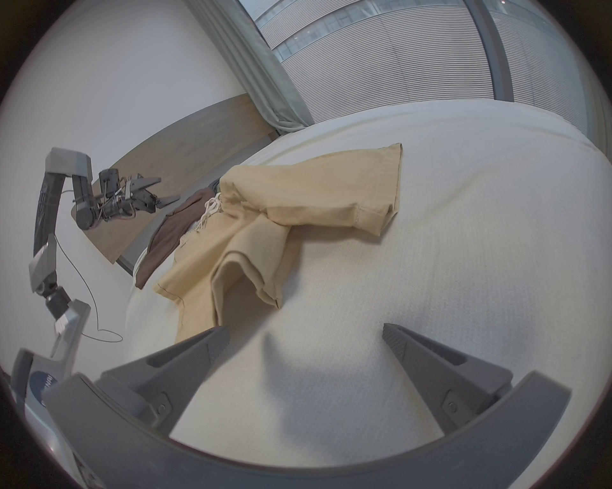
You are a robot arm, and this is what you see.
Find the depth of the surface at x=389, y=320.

~8.5 centimetres

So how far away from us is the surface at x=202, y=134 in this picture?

~81.5 centimetres

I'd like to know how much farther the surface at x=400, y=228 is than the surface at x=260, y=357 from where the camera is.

~2.4 centimetres

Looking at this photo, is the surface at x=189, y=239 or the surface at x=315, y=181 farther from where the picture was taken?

The surface at x=189, y=239

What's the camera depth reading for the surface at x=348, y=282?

~11.5 centimetres

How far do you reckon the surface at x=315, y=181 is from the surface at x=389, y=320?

~20.2 centimetres

